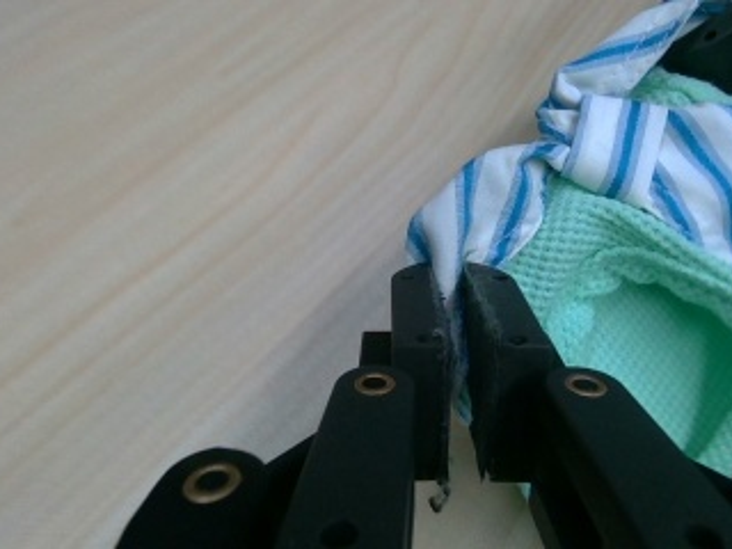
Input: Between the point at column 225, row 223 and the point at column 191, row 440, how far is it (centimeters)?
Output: 7.6
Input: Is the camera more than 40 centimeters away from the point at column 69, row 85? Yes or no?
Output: No
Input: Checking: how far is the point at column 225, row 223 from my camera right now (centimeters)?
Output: 18.2
